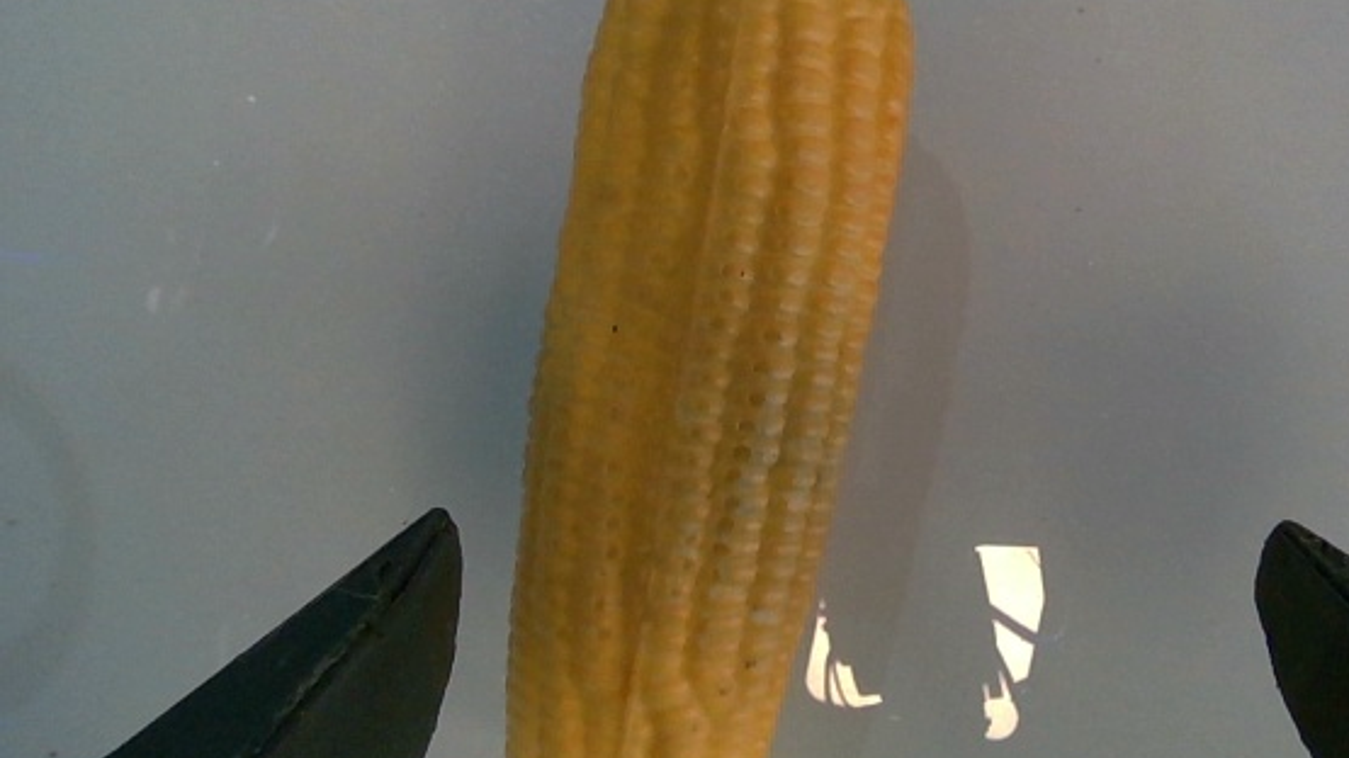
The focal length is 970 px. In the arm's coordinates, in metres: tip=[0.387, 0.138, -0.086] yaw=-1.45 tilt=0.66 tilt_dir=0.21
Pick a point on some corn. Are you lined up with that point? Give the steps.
Corn: at (718, 397)
Going straight down, the gripper lands at: (848, 526)
Gap right in the picture ≈ -0.018 m
Gap up in the picture ≈ 0.018 m
Picture right, in the arm's axes = (cos(yaw), sin(yaw)) = (cos(-1.45), sin(-1.45)) = (0.121, -0.993)
Picture up, in the arm's axes = (-sin(yaw), cos(yaw)) = (0.993, 0.121)
Move = gap right × picture right + gap up × picture up = -0.018 × (0.121, -0.993) + 0.018 × (0.993, 0.121) = (0.016, 0.020) m
Target = tip + move = (0.387, 0.138) + (0.016, 0.020) = (0.403, 0.158) m
Distance to move = √(0.016² + 0.020²) = 0.026 m
Lined up (within 0.02 m)? 0.026 ≥ 0.02, so no
